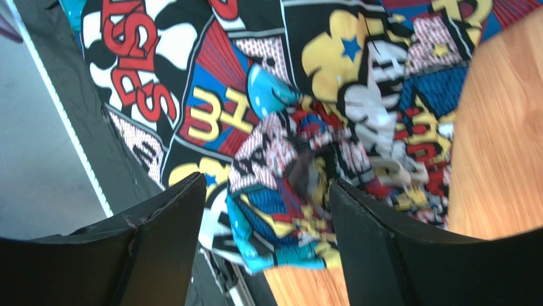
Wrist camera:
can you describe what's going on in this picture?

two black gripper fingers are positioned over a crumpled, brightly colored cartoon-print fabric that's spread across a wooden table and its edge.

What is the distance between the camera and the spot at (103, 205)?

about 332 mm

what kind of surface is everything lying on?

a light wood-look tabletop

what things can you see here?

colorful printed fabric, two black gripper fingers, a wooden tabletop

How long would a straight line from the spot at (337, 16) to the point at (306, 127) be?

about 77 mm

